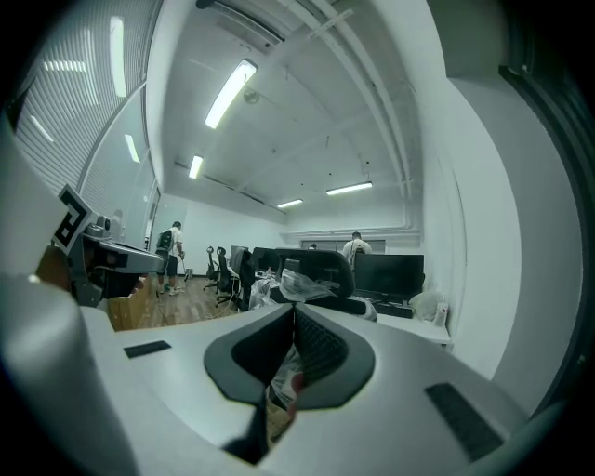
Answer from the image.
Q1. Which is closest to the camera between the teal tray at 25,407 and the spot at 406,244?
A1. No teal tray in this image.

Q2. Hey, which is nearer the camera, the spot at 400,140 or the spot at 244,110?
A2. The spot at 400,140.

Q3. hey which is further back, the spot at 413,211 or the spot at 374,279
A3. The spot at 413,211.

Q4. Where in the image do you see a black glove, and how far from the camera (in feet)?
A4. Can't see any black glove.

